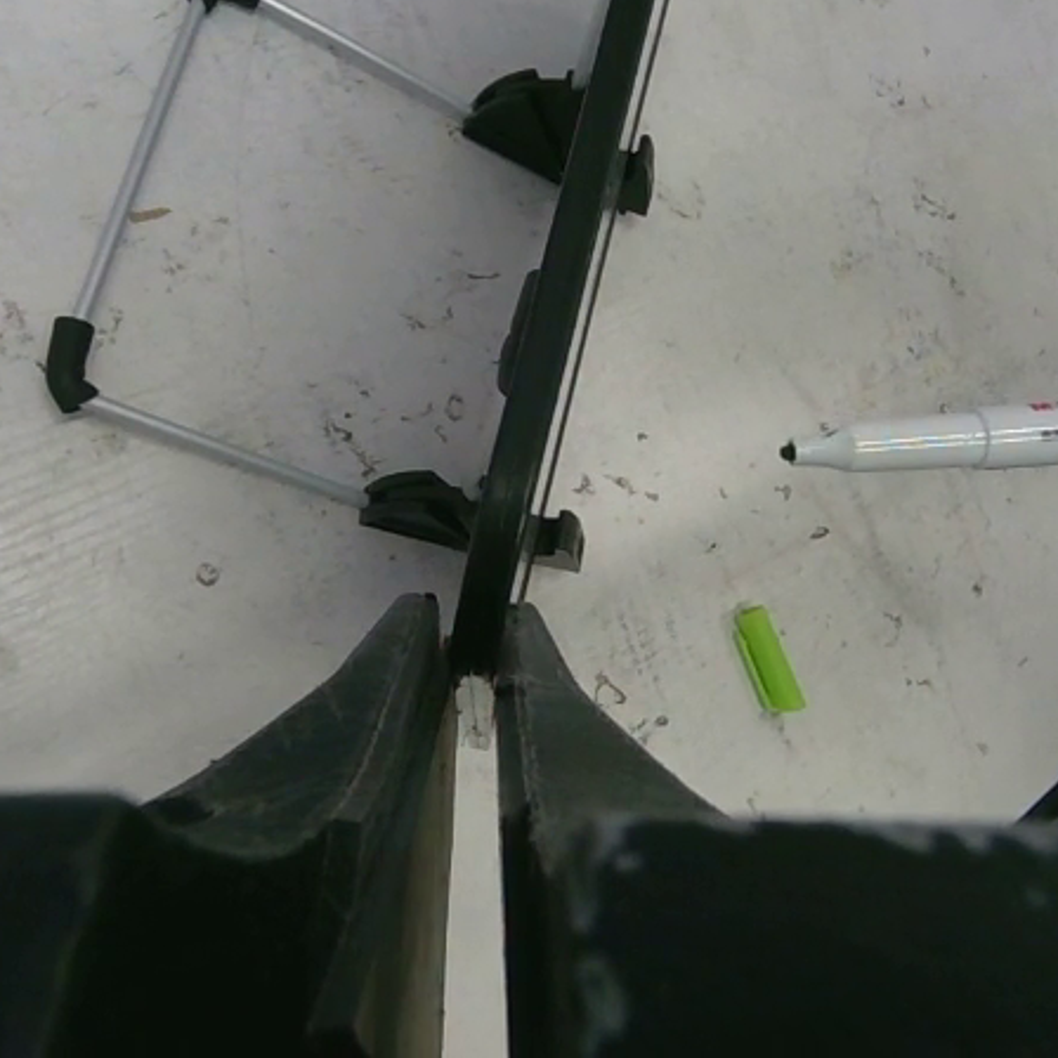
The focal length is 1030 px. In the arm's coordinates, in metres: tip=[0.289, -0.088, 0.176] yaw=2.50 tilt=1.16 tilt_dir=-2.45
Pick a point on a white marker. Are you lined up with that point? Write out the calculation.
White marker: pixel (1045, 433)
Spot straight below the gripper: (211, 667)
Offset right in the picture ~ 0.076 m
Offset up in the picture ~ 0.030 m
Picture right, in the arm's axes = (cos(yaw), sin(yaw)) = (cos(2.50), sin(2.50)) = (-0.801, 0.598)
Picture up, in the arm's axes = (-sin(yaw), cos(yaw)) = (-0.598, -0.801)
Move = offset right * picture right + offset up * picture up = 0.076 * (-0.801, 0.598) + 0.030 * (-0.598, -0.801) = (-0.079, 0.021) m
Goal = tip + move = (0.289, -0.088) + (-0.079, 0.021) = (0.210, -0.067) m
Length of the move = sqrt((-0.079)**2 + 0.021**2) = 0.082 m
Lined up (within 0.02 m)? 0.082 >= 0.02, so no
